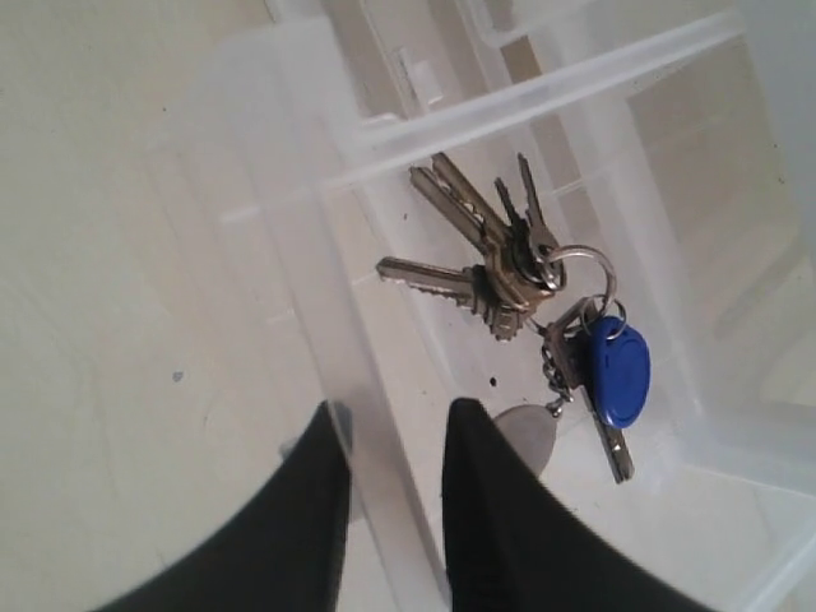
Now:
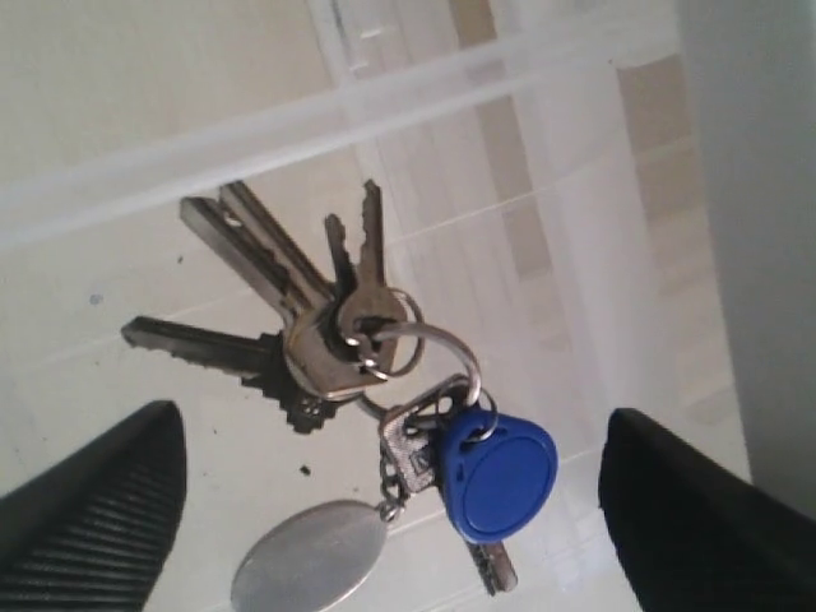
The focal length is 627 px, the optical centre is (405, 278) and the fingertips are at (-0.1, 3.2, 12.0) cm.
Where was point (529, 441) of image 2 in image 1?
[637, 344]
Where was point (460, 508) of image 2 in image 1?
[608, 393]
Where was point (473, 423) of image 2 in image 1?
[611, 325]
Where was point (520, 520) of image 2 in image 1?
[636, 411]
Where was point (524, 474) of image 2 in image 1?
[635, 371]
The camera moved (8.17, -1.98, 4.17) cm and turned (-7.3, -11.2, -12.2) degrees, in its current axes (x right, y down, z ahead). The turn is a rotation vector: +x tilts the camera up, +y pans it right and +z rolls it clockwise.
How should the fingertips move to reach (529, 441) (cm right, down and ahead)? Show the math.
Same point in image 1: (637, 344)
Lens distortion: small
With the camera's turn undone = (637, 344) rotated by (7.3, 11.2, 12.2) degrees = (772, 332)
Parallax in x = 772 − 529 = 243 px
Pixels from centre = 772 − 405 = 367 px
Depth = (focal length × move right − pixels from centre × move ahead) / parallax = (627 × 8.17 − 367 × 4.17) / 243 = (5122.59 − 1530.39) / 243 = 3592.2 / 243 = 14.8 cm
Right of the camera = (x − centre x) × depth / focal length = (529 − 405) × 14.8 / 627 = 2.9 cm
Down from the camera = (y − centre y) × depth / focal length = (441 − 278) × 14.8 / 627 = 3.8 cm
Offset = (right, down, depth) − fingertips = (2.9, 3.8, 14.8) − (-0.1, 3.2, 12.0) = (3.0, 0.6, 2.8) cm
Is that point where the fingertips would close? no
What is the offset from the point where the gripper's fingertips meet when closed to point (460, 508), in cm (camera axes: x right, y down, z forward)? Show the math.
Same point in image 1: (608, 393)
Lens distortion: small
With the camera's turn undone = (608, 393) rotated by (7.3, 11.2, 12.2) degrees = (724, 374)
Parallax in x = 724 − 460 = 264 px
Pixels from centre = 724 − 405 = 319 px
Depth = (focal length × move right − pixels from centre × move ahead) / parallax = (627 × 8.17 − 319 × 4.17) / 264 = (5122.59 − 1330.23) / 264 = 3792.36 / 264 = 14.4 cm
Right of the camera = (x − centre x) × depth / focal length = (460 − 405) × 14.4 / 627 = 1.3 cm
Down from the camera = (y − centre y) × depth / focal length = (508 − 278) × 14.4 / 627 = 5.3 cm
Offset = (right, down, depth) − fingertips = (1.3, 5.3, 14.4) − (-0.1, 3.2, 12.0) = (1.4, 2.1, 2.4) cm
Is that point where the fingertips would close? no
